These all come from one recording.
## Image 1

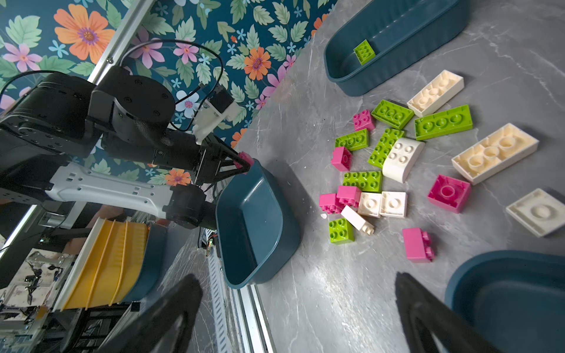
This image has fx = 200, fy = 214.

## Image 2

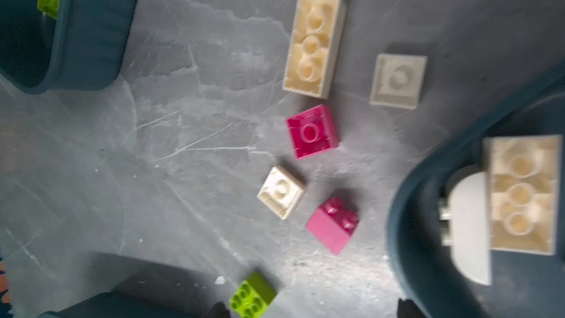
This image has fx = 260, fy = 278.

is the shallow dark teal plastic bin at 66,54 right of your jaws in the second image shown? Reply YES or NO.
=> NO
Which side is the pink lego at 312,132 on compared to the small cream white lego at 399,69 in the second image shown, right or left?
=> Left
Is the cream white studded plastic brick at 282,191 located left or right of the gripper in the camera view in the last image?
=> Left
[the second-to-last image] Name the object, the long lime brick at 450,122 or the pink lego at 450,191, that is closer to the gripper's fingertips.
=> The pink lego
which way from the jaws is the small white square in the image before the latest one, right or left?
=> Right
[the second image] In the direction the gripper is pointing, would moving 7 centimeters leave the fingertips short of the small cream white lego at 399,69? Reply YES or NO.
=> YES
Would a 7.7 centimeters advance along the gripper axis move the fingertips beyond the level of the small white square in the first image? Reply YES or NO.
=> NO
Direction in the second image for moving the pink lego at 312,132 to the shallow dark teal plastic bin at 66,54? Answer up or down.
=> Up
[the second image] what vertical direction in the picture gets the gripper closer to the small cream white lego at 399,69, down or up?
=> Up
